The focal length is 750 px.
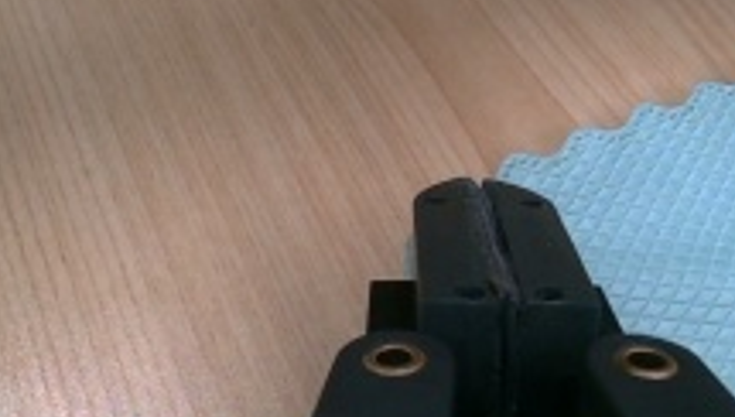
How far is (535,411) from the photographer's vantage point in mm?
79

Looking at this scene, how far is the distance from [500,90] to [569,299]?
83 mm

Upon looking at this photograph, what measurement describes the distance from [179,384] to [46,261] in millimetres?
33

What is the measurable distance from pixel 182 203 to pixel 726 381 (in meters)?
0.100

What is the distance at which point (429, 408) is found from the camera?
0.064 m

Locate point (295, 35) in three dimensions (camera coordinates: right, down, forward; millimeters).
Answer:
(-15, -37, 159)

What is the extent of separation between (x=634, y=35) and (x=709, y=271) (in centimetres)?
5.8

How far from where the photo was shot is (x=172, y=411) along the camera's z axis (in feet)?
0.388

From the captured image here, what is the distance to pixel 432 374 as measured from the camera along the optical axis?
0.069 metres

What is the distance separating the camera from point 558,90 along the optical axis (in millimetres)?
154

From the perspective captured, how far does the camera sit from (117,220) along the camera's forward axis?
136 mm

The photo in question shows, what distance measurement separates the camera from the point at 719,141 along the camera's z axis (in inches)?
5.81

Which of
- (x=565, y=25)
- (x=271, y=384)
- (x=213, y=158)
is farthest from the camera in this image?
(x=565, y=25)

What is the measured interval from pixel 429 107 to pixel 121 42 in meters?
0.065

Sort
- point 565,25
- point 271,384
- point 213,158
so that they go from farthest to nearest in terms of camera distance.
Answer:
1. point 565,25
2. point 213,158
3. point 271,384

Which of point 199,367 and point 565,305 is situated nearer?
point 565,305

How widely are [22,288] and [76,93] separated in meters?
0.042

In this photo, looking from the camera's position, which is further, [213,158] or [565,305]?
[213,158]

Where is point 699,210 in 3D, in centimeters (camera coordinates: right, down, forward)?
(6.4, 0.0, 13.9)

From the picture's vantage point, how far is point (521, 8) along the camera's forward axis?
165 mm

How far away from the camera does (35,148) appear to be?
5.64 inches

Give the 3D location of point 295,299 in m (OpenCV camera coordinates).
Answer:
(-0.012, 0.016, 0.128)

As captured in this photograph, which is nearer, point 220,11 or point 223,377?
point 223,377
